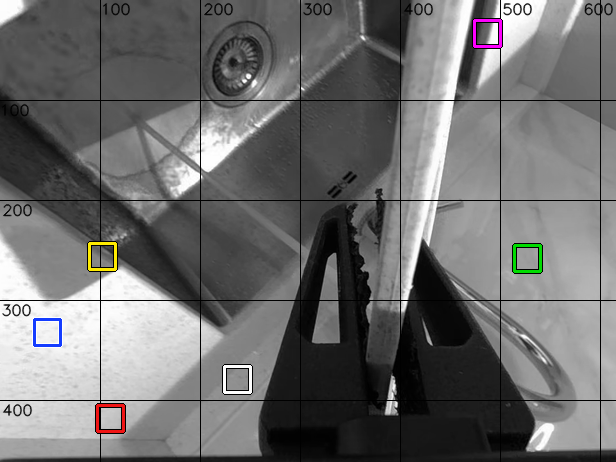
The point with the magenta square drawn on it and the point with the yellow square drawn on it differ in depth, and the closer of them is the point with the yellow square drawn on it.
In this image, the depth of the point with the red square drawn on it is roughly 0.426 m.
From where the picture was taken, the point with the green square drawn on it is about 0.595 m away.
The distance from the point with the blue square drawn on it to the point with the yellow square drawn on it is 0.067 m.
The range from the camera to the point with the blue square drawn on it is 0.297 m.
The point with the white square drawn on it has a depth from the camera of 0.573 m.
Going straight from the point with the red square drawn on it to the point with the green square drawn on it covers 0.570 m.
